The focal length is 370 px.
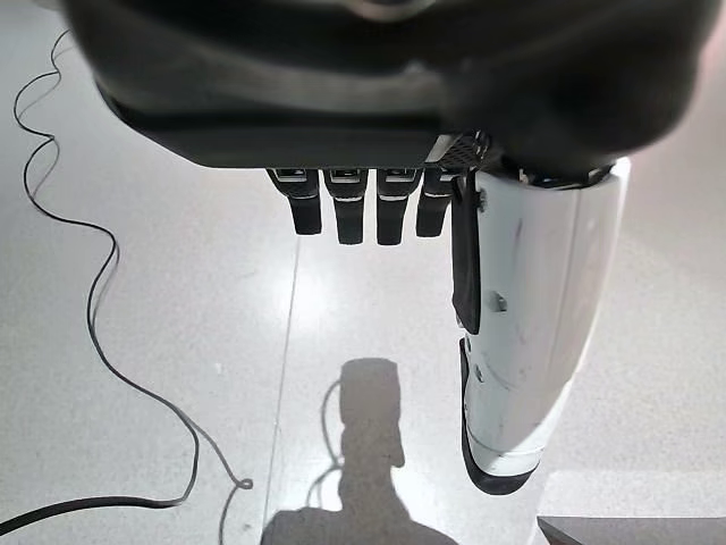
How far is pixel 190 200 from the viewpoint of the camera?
0.686 m

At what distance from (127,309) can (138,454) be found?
0.716ft

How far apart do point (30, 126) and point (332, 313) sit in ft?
2.631

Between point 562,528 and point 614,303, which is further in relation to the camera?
point 614,303

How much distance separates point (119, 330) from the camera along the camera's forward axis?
1.794 feet

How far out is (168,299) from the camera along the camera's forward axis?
1.895 ft

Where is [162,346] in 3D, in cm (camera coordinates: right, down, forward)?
(-30.8, 11.4, 53.6)

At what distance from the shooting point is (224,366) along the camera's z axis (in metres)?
0.525

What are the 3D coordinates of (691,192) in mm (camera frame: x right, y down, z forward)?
(631, -153, 721)

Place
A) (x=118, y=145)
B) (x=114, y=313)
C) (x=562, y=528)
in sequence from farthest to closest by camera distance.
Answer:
(x=118, y=145), (x=114, y=313), (x=562, y=528)

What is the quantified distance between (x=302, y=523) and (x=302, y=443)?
0.282 ft

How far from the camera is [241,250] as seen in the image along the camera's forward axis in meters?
0.632

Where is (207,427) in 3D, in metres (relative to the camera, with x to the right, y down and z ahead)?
(-0.218, 0.208, 0.481)

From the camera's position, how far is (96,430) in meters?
0.473

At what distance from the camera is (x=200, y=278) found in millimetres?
599

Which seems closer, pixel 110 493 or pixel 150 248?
pixel 110 493

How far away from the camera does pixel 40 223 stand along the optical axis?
64.7 cm

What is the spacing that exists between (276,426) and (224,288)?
235mm

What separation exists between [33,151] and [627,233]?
1.174 metres

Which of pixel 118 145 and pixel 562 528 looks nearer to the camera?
pixel 562 528

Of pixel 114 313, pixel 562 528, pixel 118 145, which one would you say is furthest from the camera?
pixel 118 145

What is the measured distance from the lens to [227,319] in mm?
563

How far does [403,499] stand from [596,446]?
263mm
